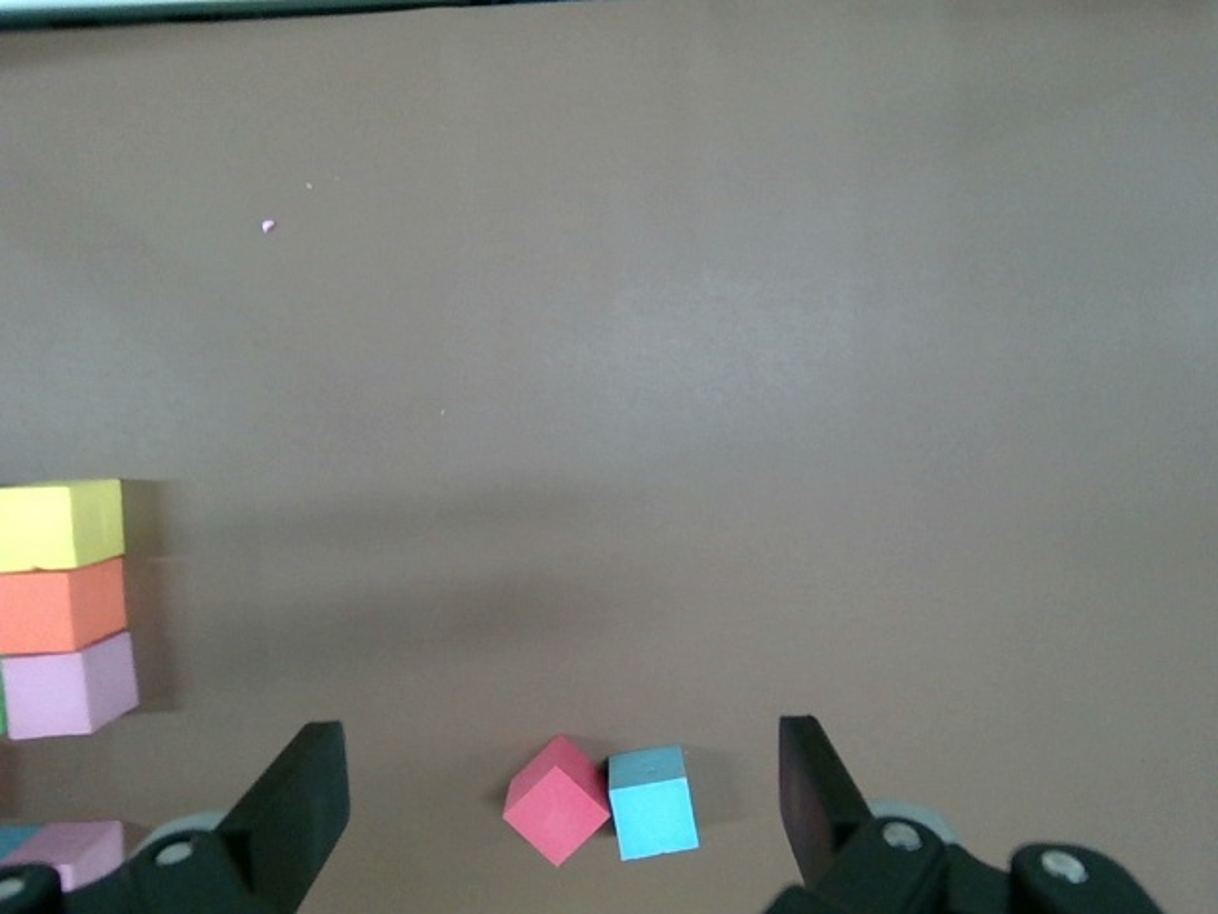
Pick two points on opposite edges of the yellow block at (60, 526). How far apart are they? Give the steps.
Physical span ≈ 6.4 cm
Edge pixels: (58, 482), (62, 567)
Span in the image = √((62 − 58)² + (567 − 482)²) = 85 px
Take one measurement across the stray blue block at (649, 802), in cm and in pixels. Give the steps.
Physical span ≈ 6.1 cm
Edge pixels: (613, 809), (690, 795)
Span in the image = √((690 − 613)² + (809 − 795)²) = 78 px
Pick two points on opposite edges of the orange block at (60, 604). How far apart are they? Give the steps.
Physical span ≈ 6.1 cm
Edge pixels: (56, 573), (68, 652)
Span in the image = √((68 − 56)² + (652 − 573)²) = 80 px
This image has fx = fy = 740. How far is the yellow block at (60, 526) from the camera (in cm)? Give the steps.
Depth = focal length × physical span ÷ span in the image = 740 × 6.4 ÷ 85 = 55.7 cm
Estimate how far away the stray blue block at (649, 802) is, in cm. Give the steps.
Depth = focal length × physical span ÷ span in the image = 740 × 6.1 ÷ 78 = 57.9 cm
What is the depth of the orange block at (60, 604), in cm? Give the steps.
Depth = focal length × physical span ÷ span in the image = 740 × 6.1 ÷ 80 = 56.4 cm
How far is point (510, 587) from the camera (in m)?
0.61
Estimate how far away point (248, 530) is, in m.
0.60
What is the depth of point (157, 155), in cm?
58.1
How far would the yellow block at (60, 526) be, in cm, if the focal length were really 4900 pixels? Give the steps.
Depth = focal length × physical span ÷ span in the image = 4900 × 6.4 ÷ 85 = 368.9 cm
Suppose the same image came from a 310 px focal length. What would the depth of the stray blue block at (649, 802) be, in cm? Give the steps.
Depth = focal length × physical span ÷ span in the image = 310 × 6.1 ÷ 78 = 24.2 cm
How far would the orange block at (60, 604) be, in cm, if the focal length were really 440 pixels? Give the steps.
Depth = focal length × physical span ÷ span in the image = 440 × 6.1 ÷ 80 = 33.5 cm
